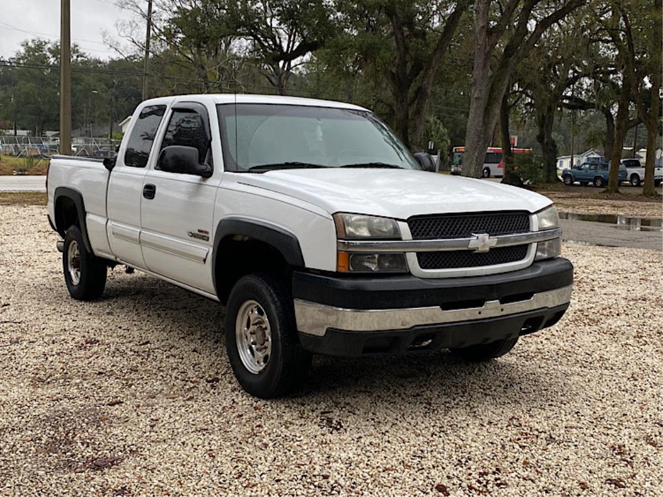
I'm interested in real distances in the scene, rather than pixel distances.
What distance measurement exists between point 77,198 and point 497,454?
4795 mm

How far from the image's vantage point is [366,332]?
3.88 meters

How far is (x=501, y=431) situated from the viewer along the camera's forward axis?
13.5ft

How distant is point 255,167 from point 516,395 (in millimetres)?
2323

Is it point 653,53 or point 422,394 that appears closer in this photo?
point 422,394

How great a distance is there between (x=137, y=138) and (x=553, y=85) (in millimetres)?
37106

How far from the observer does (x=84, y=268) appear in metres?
7.02

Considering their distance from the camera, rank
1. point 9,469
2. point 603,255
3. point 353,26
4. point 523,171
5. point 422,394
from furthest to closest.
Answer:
point 523,171 > point 353,26 > point 603,255 > point 422,394 > point 9,469

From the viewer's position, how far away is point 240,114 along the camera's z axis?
5.22m

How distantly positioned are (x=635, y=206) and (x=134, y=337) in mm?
24519

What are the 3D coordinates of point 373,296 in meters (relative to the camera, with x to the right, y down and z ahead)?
(0.23, 0.25, 3.83)

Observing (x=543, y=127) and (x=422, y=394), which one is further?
(x=543, y=127)

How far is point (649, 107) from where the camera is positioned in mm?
36250

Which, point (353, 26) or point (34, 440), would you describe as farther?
point (353, 26)

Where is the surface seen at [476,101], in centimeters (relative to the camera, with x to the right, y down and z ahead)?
(387, -392, 1912)

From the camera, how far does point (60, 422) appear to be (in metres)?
4.11

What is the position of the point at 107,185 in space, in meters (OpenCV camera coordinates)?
(-1.98, -0.56, 6.33)

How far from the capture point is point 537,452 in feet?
12.6

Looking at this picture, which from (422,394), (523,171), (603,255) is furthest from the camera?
(523,171)

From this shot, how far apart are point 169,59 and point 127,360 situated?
1607 inches

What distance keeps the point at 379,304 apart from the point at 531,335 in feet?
9.57

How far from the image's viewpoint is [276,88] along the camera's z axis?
3634 centimetres

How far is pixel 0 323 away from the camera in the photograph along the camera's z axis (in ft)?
20.8
